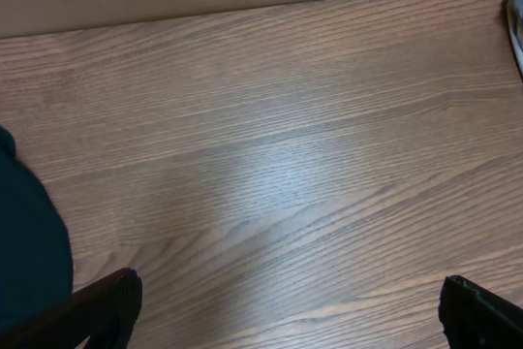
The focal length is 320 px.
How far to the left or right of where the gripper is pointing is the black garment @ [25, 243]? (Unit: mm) Left: 270 mm
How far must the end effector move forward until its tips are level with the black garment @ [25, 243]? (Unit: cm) Approx. 18.0 cm
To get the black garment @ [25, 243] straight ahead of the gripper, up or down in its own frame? Down
